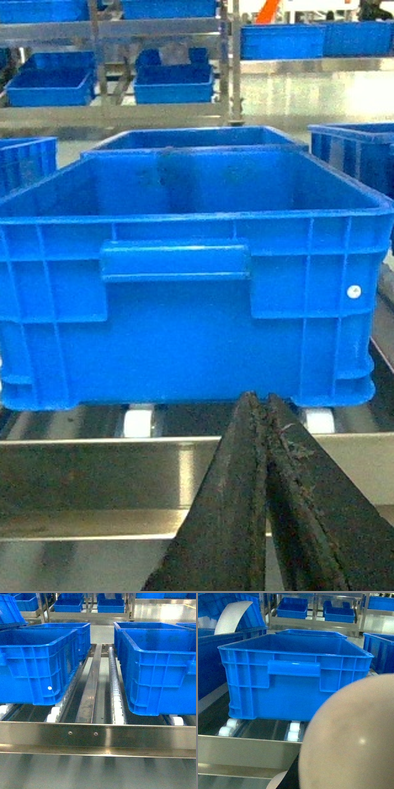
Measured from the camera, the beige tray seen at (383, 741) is 0.056 m away.
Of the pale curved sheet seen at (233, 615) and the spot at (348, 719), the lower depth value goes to the spot at (348, 719).
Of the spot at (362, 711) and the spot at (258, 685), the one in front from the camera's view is the spot at (362, 711).
